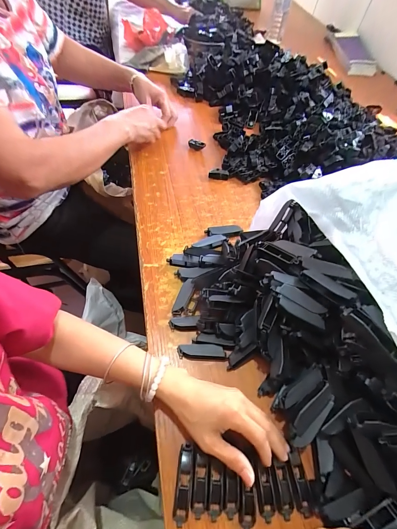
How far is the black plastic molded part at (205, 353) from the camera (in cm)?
38.7
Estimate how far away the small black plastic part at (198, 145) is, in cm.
68.3
